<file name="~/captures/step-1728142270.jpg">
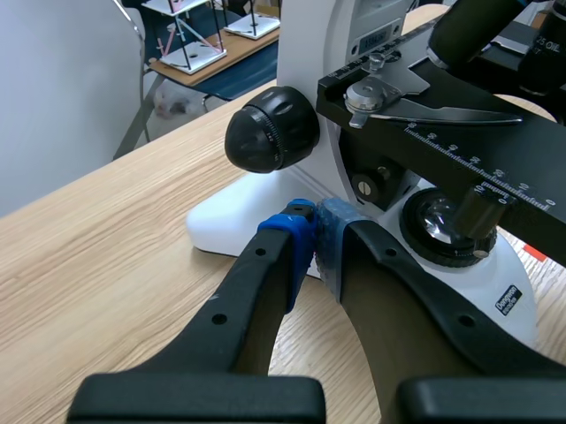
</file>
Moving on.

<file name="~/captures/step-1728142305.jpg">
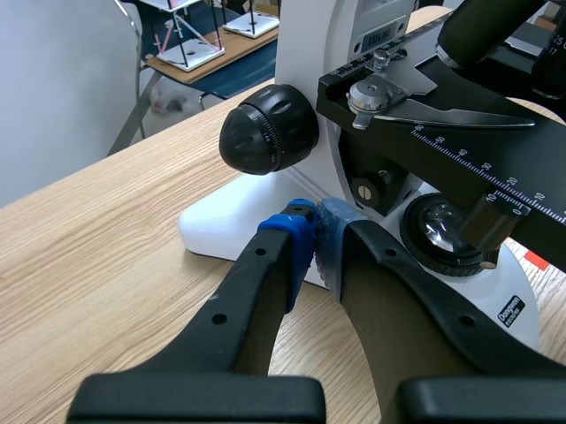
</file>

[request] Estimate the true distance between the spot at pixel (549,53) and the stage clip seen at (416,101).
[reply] 5.4 centimeters
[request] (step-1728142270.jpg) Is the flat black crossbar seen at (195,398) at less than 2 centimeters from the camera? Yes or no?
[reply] No
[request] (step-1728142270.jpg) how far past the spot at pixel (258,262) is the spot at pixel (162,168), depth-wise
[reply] 31.1 centimeters
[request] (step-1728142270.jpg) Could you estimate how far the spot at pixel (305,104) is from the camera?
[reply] 22.7 centimeters
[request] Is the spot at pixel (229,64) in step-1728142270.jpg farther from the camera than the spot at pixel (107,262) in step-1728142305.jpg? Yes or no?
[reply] Yes
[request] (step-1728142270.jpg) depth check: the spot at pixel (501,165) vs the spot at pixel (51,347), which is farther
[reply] The spot at pixel (51,347)
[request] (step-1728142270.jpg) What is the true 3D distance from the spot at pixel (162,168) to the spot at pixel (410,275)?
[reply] 36.9 centimeters
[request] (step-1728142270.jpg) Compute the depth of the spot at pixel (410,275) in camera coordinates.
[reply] 8.2 centimeters
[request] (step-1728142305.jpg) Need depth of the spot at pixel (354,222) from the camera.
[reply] 10.8 centimeters
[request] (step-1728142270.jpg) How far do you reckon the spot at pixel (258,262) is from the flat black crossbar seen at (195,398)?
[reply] 4.7 centimeters
